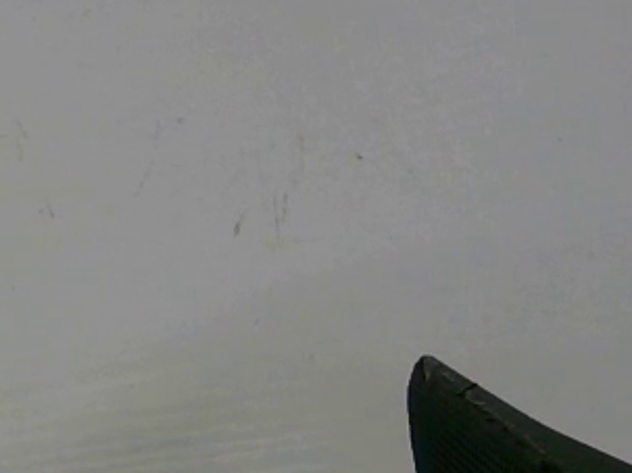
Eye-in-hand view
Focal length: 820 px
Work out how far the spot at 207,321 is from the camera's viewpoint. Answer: The spot at 207,321 appears at a camera distance of 259 mm.
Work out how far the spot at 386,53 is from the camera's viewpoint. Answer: The spot at 386,53 appears at a camera distance of 319 mm.
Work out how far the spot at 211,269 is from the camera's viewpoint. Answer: The spot at 211,269 appears at a camera distance of 270 mm.
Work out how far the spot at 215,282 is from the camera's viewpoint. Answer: The spot at 215,282 appears at a camera distance of 267 mm.
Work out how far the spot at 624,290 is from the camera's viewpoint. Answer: The spot at 624,290 appears at a camera distance of 261 mm.
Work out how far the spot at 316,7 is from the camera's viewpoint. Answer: The spot at 316,7 appears at a camera distance of 335 mm.
